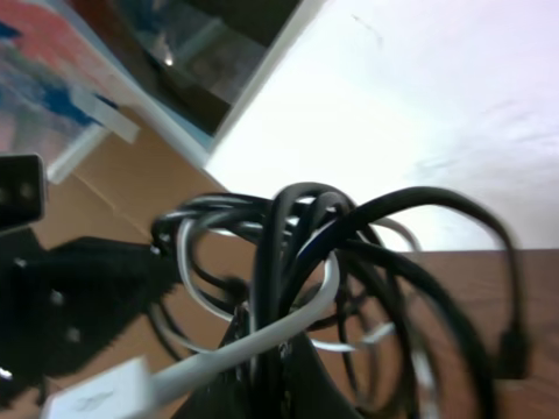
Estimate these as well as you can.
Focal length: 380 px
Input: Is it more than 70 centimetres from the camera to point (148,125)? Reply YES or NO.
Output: YES
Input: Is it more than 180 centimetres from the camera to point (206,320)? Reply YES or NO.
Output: NO
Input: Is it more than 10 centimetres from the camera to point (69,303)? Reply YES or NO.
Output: YES
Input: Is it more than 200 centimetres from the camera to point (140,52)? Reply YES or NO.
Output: NO
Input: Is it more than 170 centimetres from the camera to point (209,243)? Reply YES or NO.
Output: NO
